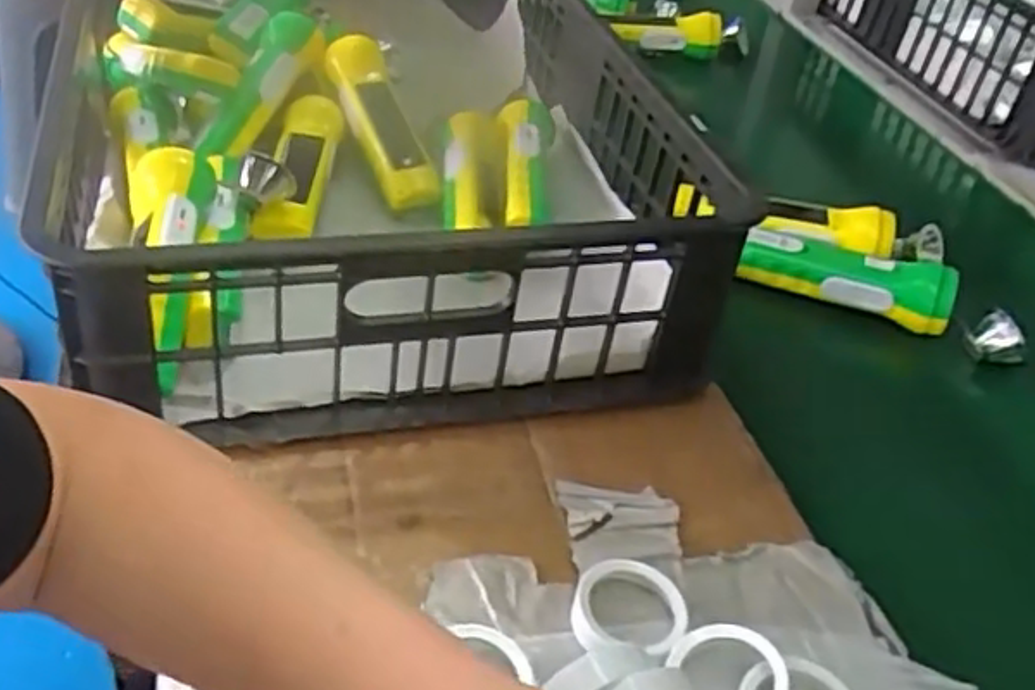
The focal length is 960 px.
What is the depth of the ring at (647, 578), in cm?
45.6
